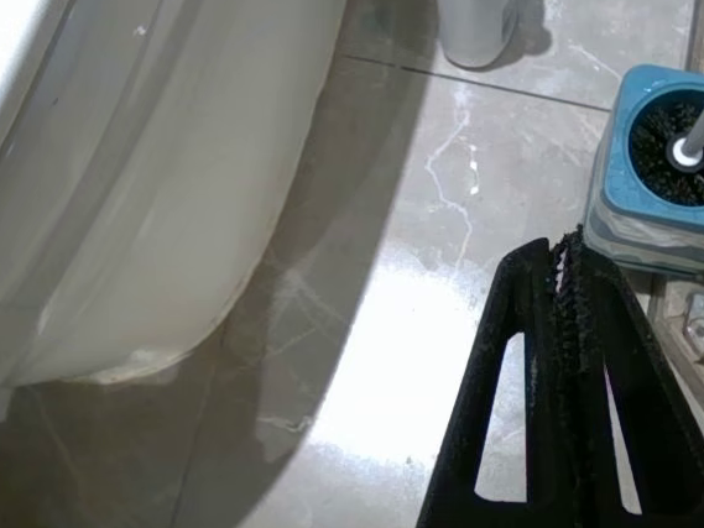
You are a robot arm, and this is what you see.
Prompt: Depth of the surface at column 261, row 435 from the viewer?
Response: Approximately 62.5 centimetres.

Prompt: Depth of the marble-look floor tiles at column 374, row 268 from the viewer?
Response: Approximately 64.1 centimetres.

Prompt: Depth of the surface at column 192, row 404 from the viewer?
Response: Approximately 63.8 centimetres.

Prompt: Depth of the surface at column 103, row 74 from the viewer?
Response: Approximately 30.9 centimetres.

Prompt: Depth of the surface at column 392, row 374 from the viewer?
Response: Approximately 62.1 centimetres.

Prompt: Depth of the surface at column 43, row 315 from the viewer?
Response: Approximately 38.2 centimetres.

